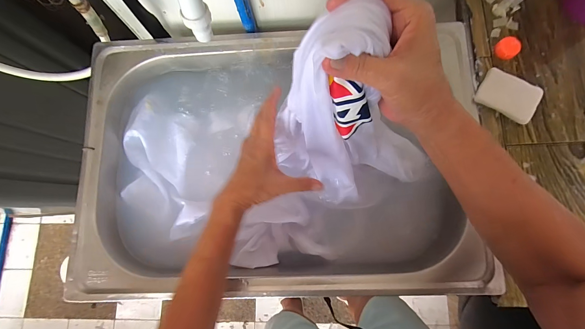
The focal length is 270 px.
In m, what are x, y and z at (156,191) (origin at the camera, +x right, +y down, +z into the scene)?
(-0.229, 0.045, 0.457)

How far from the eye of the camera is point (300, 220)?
44.1 cm

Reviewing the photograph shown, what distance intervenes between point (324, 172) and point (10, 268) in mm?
1591

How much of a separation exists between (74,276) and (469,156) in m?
0.51

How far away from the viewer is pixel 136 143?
460 millimetres

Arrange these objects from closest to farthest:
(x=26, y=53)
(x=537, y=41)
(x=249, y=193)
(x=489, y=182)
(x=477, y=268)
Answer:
(x=489, y=182), (x=249, y=193), (x=477, y=268), (x=537, y=41), (x=26, y=53)

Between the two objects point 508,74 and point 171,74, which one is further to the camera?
point 171,74

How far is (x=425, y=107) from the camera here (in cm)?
21.6

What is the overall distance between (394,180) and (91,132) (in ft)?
1.62

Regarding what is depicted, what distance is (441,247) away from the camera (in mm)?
429

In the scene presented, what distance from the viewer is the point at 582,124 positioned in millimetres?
391

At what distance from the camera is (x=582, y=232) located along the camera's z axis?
0.23 meters

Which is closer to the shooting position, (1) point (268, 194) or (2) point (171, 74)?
(1) point (268, 194)

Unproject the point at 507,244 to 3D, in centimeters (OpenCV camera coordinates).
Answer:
(20.5, 7.7, 25.8)

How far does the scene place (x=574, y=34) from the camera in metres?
0.41

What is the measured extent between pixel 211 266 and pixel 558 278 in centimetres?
32.9

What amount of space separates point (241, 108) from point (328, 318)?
997mm

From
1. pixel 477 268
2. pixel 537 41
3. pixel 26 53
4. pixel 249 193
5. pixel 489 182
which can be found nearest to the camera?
pixel 489 182

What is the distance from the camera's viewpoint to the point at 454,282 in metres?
0.37

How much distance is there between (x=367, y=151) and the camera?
381mm

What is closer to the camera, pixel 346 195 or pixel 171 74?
pixel 346 195

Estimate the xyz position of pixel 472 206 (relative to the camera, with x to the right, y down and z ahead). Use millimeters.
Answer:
(177, 41, 266)
